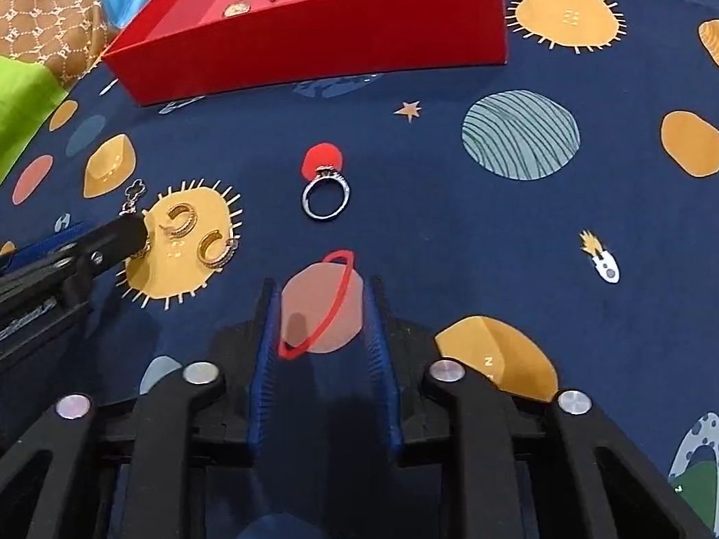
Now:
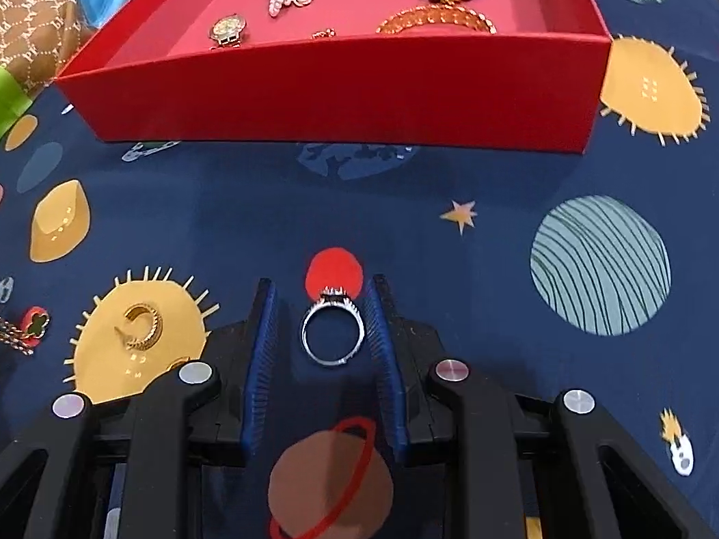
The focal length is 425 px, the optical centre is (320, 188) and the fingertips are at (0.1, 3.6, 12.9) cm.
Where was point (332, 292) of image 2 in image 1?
[324, 169]
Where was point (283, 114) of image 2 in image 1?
[281, 59]
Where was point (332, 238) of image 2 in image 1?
[320, 138]
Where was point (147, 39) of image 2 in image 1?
[171, 25]
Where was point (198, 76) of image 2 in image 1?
[218, 38]
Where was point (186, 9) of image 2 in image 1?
out of view
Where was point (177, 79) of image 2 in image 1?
[202, 42]
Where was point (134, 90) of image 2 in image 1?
[167, 60]
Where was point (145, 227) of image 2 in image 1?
[180, 156]
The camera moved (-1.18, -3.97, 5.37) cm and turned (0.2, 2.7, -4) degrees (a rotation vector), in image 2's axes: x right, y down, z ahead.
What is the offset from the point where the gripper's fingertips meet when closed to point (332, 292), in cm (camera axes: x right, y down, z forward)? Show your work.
Same point in image 1: (324, 169)
Lens distortion: small
Corrected for the turn = (324, 169) rotated by (-0.2, -2.7, 4) degrees = (305, 170)
Parallax in y = 170 - 292 = -122 px
Pixels from centre = 170 - 188 = -18 px
Depth = (focal length × move down - pixels from centre × move ahead) / parallax = (425 × (-3.97) - (-18) × 5.37) / (-122) = (-1687.25 - (-96.66)) / (-122) = -1590.59 / (-122) = 13.0 cm
Right of the camera = (x - centre x) × depth / focal length = (332 - 320) × 13.0 / 425 = 0.4 cm
Down from the camera = (y - centre y) × depth / focal length = (292 - 188) × 13.0 / 425 = 3.2 cm
From the fingertips = (right, down, depth) - fingertips = (0.4, 3.2, 13.0) - (0.1, 3.6, 12.9) = (0.3, -0.4, 0.1) cm
Between the fingers? yes
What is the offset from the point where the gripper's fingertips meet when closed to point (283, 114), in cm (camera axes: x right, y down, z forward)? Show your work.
Same point in image 1: (281, 59)
Lens distortion: too large to triangulate
Estimated depth ≈ 16.0 cm
Right of the camera = (x - centre x) × depth / focal length = (283 - 320) × 16.0 / 425 = -1.4 cm
Down from the camera = (y - centre y) × depth / focal length = (114 - 188) × 16.0 / 425 = -2.8 cm
From the fingertips = (right, down, depth) - fingertips = (-1.4, -2.8, 16.0) - (0.1, 3.6, 12.9) = (-1.5, -6.4, 3.1) cm
Between the fingers? no
